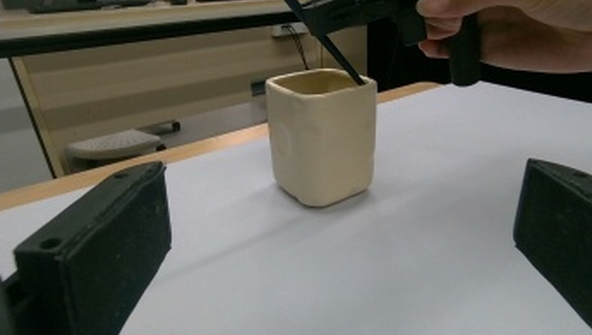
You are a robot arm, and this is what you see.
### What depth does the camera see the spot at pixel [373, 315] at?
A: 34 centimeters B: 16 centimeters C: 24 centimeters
C

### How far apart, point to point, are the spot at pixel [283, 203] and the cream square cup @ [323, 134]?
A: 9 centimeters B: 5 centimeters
A

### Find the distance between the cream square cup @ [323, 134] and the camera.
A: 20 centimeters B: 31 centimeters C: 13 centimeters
B

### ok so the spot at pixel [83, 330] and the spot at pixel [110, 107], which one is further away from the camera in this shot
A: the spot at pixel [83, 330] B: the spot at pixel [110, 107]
B

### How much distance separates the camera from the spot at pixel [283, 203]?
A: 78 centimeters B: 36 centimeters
B

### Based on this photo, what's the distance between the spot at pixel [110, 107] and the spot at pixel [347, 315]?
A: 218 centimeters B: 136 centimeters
B

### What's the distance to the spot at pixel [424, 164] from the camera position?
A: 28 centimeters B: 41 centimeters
B

